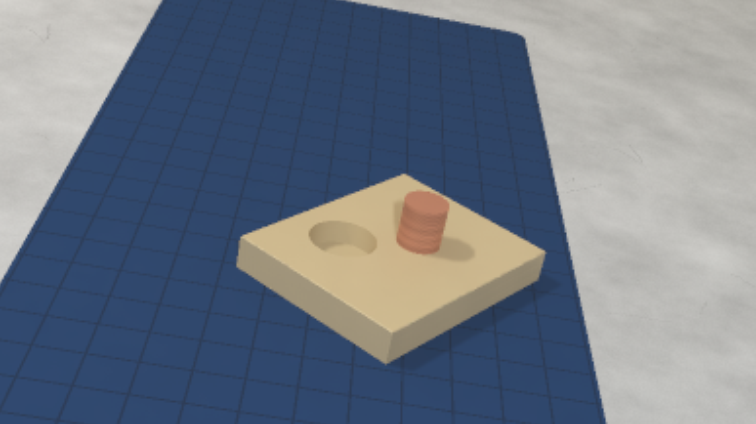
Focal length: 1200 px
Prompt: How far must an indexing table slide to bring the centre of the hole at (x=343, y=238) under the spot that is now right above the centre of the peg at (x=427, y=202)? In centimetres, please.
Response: around 3.7 centimeters

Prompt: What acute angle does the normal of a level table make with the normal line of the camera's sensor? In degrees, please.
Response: around 62°

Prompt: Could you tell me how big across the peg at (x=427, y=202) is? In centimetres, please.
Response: around 2.1 centimeters

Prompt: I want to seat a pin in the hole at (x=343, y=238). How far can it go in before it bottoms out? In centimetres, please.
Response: around 1.2 centimeters

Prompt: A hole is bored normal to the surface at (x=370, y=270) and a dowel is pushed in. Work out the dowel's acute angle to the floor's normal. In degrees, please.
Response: around 0°

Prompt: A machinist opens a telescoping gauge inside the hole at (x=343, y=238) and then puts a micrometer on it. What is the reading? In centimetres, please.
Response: around 3.3 centimeters

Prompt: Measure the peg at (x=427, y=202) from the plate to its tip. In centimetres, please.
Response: around 2.2 centimeters

